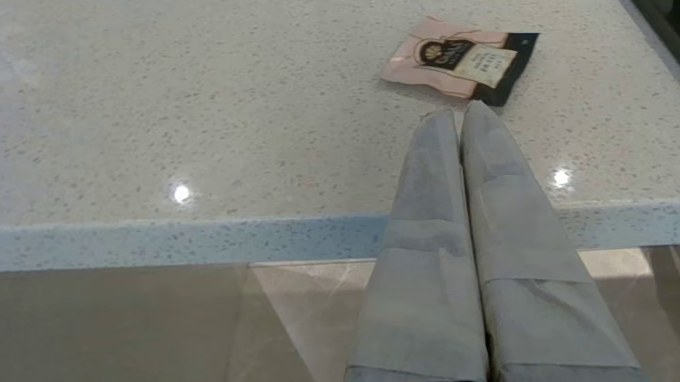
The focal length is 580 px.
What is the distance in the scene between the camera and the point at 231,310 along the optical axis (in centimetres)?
124.0

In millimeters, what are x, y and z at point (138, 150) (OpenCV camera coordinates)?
(-120, -25, 363)

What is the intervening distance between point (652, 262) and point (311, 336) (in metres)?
0.785

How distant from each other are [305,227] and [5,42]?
0.998ft

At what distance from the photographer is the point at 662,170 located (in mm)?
314

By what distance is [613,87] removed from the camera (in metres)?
0.367

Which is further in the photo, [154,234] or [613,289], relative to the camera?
[613,289]

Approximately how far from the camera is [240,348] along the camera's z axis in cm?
126.1

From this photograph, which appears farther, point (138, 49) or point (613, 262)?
point (613, 262)

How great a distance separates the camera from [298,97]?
0.387m

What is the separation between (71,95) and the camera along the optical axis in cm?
40.8

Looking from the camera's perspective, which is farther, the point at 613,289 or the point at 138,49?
the point at 613,289

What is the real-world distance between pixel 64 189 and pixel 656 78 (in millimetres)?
377

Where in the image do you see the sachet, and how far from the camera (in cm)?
(462, 59), 39.1 cm

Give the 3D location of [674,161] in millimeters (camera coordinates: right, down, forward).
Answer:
(194, -17, 318)

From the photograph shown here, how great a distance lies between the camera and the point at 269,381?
120.8 centimetres

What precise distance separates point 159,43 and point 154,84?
5.2 centimetres

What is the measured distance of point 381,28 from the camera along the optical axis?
0.438m
